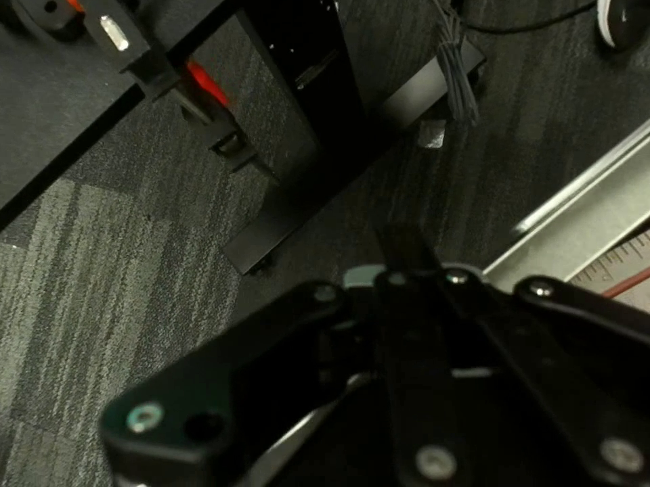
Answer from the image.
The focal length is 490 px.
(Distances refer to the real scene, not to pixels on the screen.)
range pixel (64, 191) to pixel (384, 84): 77.6 centimeters
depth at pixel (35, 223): 116.9 centimeters
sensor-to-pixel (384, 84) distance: 104.5 centimeters
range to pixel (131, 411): 8.7 centimeters
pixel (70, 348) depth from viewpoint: 112.2 centimeters
